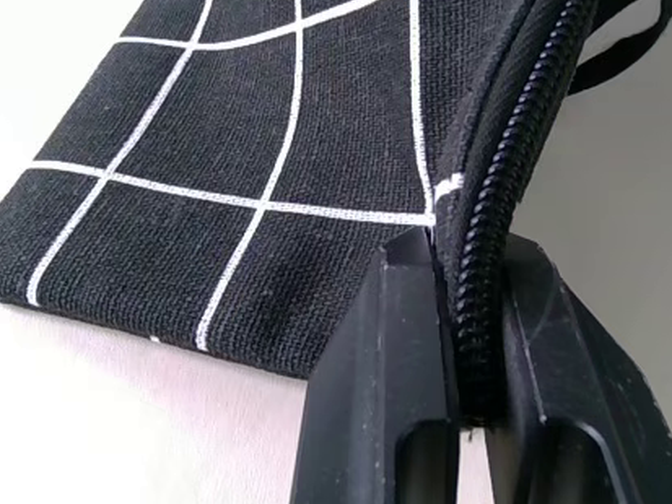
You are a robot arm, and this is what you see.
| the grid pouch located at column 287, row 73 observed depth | 140 mm. |
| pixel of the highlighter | Highlighter not visible. |
